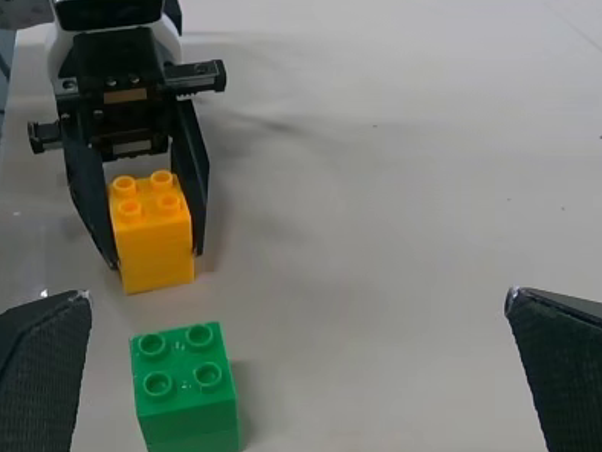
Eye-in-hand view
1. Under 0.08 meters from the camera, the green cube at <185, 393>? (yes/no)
no
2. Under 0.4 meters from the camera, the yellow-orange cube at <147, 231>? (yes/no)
yes
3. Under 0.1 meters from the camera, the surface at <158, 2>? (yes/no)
no
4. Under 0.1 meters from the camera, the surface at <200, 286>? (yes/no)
no
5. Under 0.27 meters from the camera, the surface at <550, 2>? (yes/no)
no
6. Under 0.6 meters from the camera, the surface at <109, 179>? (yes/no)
yes
